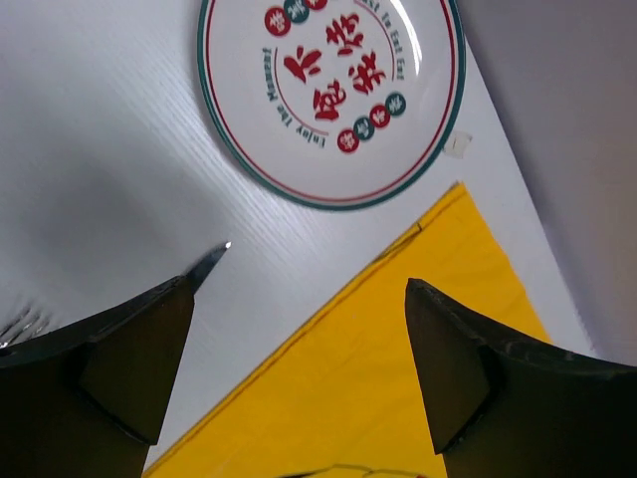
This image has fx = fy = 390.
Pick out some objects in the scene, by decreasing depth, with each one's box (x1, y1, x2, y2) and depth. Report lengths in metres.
- yellow cloth: [147, 185, 548, 478], 0.354 m
- white plate: [198, 0, 465, 210], 0.293 m
- metal fork: [0, 301, 58, 350], 0.253 m

